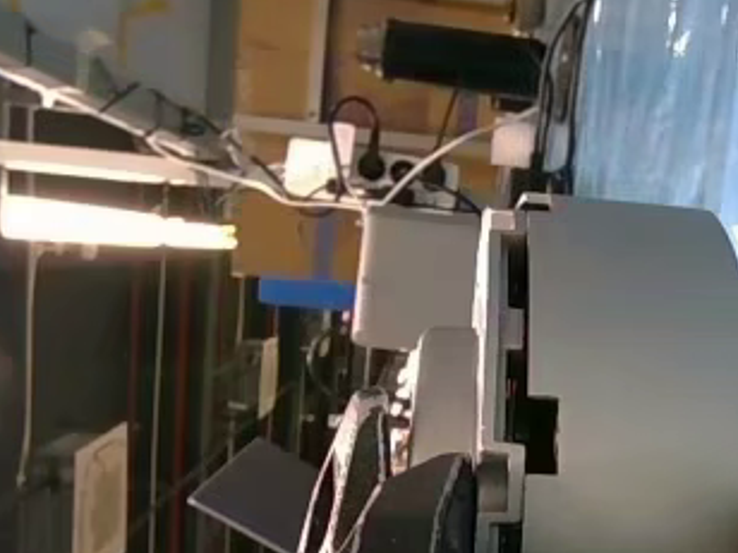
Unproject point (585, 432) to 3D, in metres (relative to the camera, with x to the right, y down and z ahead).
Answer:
(0.021, 0.015, 0.087)

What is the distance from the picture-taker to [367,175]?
44.02 inches

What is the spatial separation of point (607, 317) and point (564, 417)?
0.50 inches

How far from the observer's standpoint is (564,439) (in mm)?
87

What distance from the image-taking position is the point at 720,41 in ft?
1.32

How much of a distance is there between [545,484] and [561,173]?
766 mm

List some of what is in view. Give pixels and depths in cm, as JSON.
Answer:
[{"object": "motor housing", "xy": [638, 542], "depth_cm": 8.3}]

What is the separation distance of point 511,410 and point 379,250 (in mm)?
647

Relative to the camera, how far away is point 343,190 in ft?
3.52

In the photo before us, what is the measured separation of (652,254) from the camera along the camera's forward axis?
0.10 m

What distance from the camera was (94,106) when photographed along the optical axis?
2.642 feet

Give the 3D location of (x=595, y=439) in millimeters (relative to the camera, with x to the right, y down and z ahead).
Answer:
(21, 15, 87)

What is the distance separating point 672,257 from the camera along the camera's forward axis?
0.10 meters

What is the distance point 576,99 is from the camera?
81.9 cm
